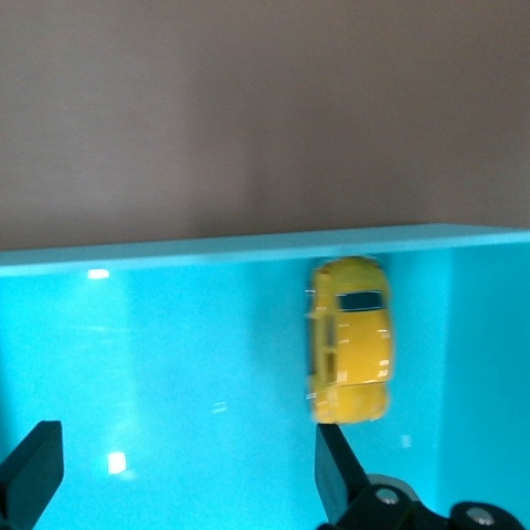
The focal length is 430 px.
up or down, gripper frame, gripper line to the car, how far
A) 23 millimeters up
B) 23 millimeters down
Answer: A
